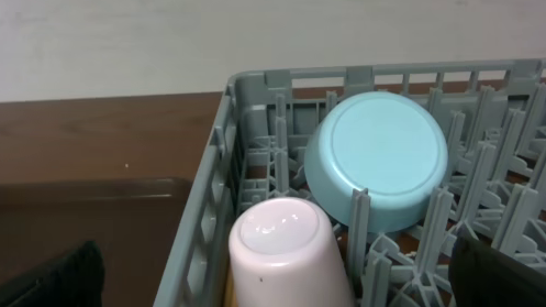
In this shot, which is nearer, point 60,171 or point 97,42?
point 60,171

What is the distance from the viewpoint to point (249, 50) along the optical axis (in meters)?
0.57

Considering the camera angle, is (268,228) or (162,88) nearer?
(268,228)

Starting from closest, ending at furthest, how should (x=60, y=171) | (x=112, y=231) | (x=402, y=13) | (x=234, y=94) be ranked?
(x=112, y=231)
(x=234, y=94)
(x=60, y=171)
(x=402, y=13)

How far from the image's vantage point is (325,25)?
0.55 meters

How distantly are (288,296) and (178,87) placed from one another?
501mm

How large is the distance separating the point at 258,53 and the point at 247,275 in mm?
453

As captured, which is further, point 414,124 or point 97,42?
point 97,42

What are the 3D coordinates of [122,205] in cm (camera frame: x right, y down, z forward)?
(-15.7, 5.4, 37.2)

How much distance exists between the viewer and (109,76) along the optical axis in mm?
602

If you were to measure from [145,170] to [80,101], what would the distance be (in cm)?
28.0

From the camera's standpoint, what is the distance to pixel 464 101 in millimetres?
402

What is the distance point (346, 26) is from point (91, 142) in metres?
0.41

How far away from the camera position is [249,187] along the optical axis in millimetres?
365

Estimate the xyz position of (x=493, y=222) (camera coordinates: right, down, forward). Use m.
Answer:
(0.187, 0.058, 0.305)

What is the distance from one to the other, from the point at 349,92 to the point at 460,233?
189 mm

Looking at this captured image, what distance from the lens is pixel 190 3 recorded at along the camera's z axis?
53.7cm

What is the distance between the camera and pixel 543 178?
0.28 meters

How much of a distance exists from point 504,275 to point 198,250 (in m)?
0.17

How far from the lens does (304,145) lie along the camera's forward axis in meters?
0.43

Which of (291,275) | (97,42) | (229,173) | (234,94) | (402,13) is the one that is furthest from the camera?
(97,42)

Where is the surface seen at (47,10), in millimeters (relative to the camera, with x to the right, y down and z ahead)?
(-359, -228, 549)

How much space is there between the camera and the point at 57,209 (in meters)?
0.37
